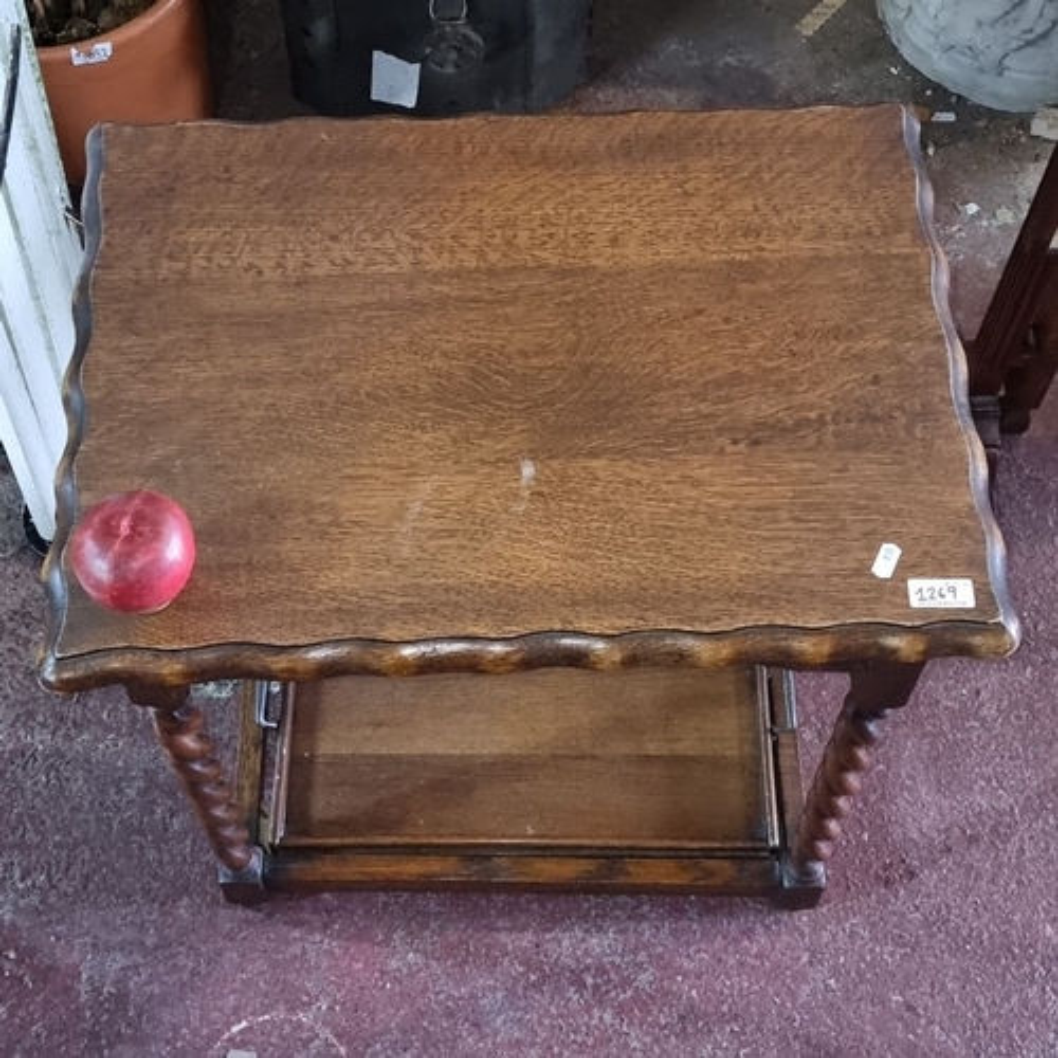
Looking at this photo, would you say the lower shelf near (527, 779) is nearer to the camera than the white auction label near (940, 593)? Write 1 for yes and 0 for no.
0
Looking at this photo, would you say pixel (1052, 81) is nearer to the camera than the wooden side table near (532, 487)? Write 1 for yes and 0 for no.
0
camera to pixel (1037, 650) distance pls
It's about 185.3 cm away.
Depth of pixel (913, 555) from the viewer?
It's 135.8 cm away.
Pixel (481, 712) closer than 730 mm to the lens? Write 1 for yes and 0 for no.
0
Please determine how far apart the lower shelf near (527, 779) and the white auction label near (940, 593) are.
Best guess: 47.8 cm.
